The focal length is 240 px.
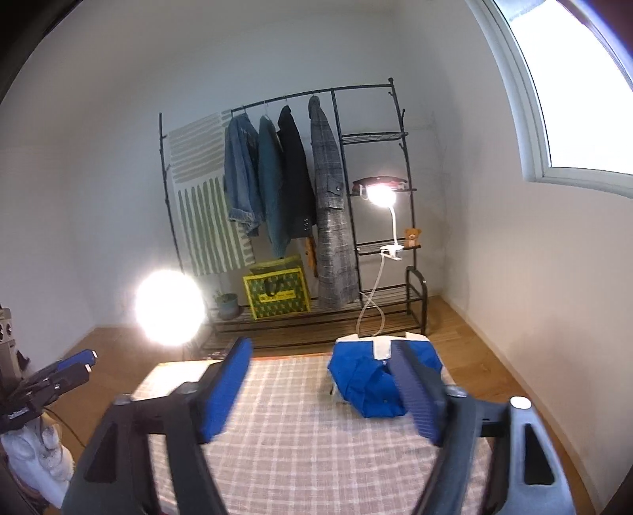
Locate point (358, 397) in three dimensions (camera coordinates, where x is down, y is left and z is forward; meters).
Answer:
(0.321, -0.107, 0.592)

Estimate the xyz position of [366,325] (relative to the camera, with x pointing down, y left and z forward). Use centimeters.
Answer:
(32.9, -31.9, 160.0)

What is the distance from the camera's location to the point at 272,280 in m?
1.33

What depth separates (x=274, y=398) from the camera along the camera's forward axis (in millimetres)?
691

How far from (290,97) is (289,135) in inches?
14.55

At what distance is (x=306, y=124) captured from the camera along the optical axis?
1.12m

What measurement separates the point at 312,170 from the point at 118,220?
186.3cm

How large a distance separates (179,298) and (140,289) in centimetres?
137.8

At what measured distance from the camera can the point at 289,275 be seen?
4.354 ft

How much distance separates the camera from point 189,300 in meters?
0.99

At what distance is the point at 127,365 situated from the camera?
139.7 centimetres

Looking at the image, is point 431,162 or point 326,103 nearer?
point 326,103

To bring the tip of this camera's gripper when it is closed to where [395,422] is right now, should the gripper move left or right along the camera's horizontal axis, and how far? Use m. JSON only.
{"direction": "right", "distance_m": 0.202}

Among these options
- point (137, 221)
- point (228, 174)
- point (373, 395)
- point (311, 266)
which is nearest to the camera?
point (373, 395)

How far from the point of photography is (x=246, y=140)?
1001 millimetres

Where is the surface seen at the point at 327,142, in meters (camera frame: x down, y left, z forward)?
(-0.594, -0.041, 0.971)

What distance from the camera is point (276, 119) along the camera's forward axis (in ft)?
3.71

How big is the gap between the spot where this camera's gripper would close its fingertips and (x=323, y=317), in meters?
1.66

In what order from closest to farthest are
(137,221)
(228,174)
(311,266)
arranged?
(228,174)
(311,266)
(137,221)

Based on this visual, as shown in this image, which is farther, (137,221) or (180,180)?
(137,221)

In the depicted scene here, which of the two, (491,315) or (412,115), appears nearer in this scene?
(491,315)

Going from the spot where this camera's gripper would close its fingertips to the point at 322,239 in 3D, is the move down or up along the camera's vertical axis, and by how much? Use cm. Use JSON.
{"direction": "up", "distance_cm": 20.6}

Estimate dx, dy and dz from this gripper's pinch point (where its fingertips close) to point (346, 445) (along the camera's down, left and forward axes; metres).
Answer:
(0.381, -0.069, 0.370)

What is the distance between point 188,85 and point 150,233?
126.6 cm

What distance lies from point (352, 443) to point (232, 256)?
1.16m

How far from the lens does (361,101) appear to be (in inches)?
50.26

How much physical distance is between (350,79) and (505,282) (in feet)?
5.45
